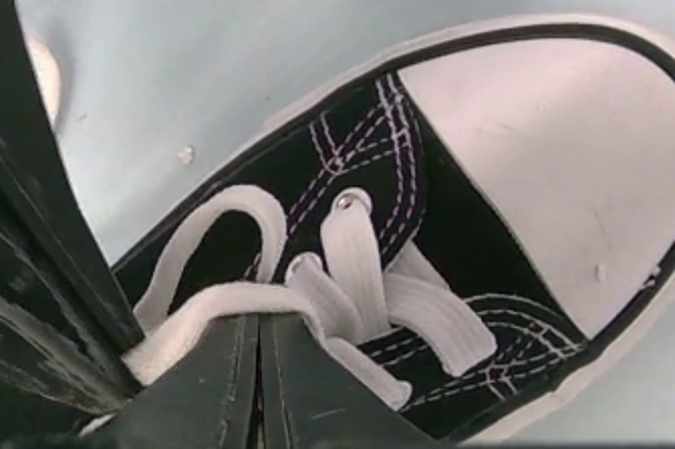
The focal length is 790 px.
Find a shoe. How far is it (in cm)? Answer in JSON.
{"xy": [482, 212], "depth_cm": 15.5}
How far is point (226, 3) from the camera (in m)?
0.220
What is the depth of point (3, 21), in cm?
8.9
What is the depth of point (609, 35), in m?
0.160
